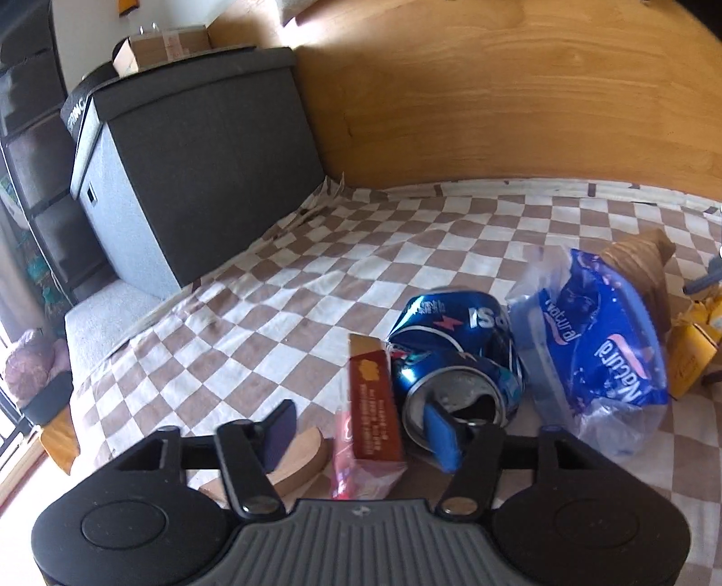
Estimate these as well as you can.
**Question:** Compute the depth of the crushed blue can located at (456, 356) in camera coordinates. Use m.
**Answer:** 0.159 m.

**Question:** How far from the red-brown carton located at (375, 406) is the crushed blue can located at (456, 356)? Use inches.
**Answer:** 1.8 in.

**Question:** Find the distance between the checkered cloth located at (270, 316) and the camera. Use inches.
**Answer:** 13.9 in.

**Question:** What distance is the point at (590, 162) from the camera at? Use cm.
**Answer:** 33.8 cm.

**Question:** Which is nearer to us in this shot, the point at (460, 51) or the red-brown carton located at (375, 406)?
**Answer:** The red-brown carton located at (375, 406).

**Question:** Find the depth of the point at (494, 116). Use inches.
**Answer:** 14.9 in.

